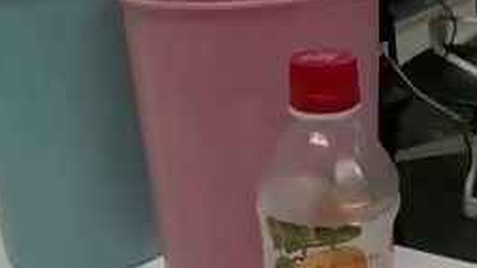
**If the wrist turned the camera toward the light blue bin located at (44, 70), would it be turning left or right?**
left

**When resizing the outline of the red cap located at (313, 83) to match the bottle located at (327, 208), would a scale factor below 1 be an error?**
yes

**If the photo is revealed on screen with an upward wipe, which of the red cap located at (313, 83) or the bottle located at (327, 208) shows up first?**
the bottle

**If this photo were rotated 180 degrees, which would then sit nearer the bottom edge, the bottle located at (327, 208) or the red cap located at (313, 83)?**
the red cap

